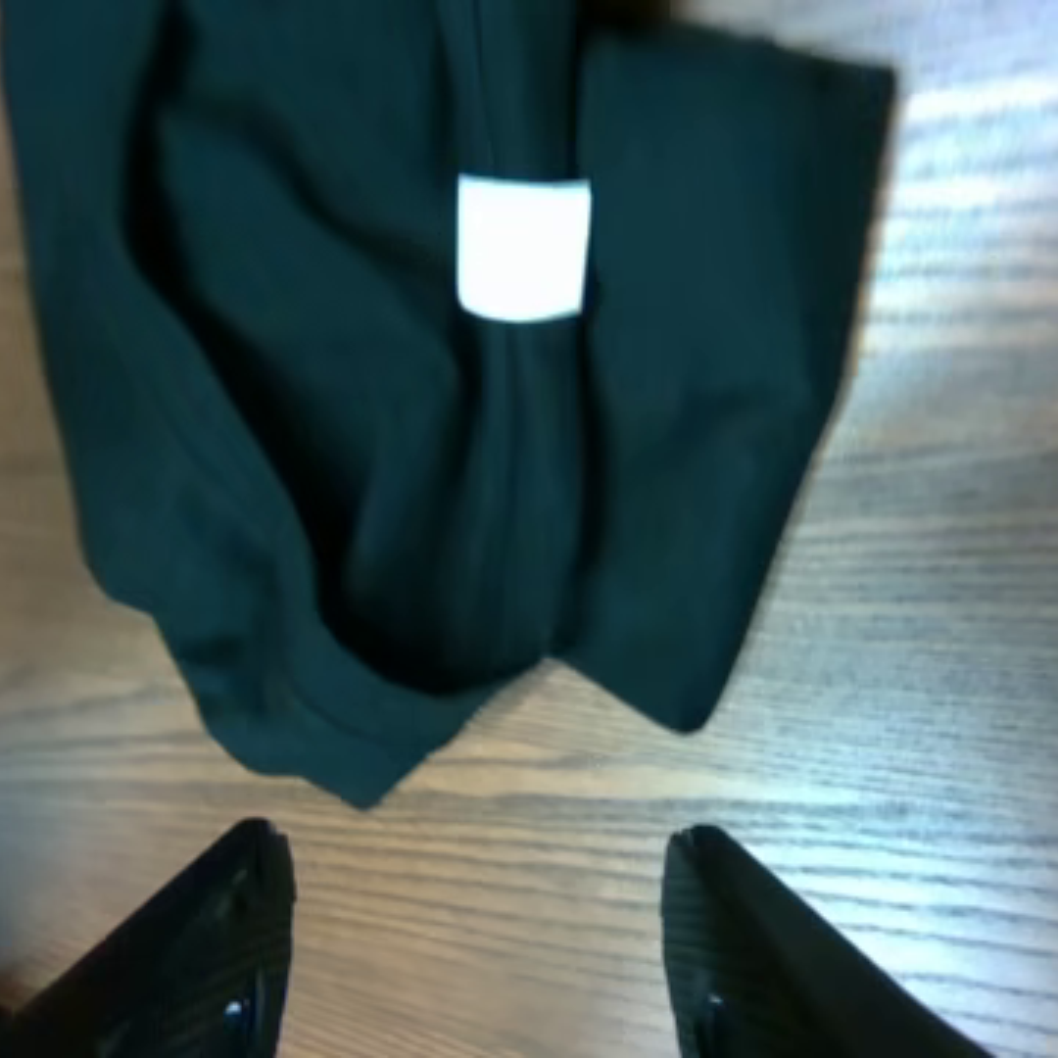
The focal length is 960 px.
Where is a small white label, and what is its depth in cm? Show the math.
Location: (524, 221)
Edges: (518, 322), (525, 184)
Size in the image = sqrt((525 - 518)**2 + (322 - 184)**2) = 138 px
True size ~ 2.8 cm
Depth = focal length * true size / size in the image = 960 * 2.8 / 138 = 19.5 cm
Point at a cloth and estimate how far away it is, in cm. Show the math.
Location: (418, 498)
Edges: (54, 402), (833, 402)
Size in the image = 833 - 54 = 779 px
True size ~ 18.8 cm
Depth = focal length * true size / size in the image = 960 * 18.8 / 779 = 23.2 cm
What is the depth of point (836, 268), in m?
0.195
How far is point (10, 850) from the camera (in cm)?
45.2
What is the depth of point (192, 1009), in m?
0.068
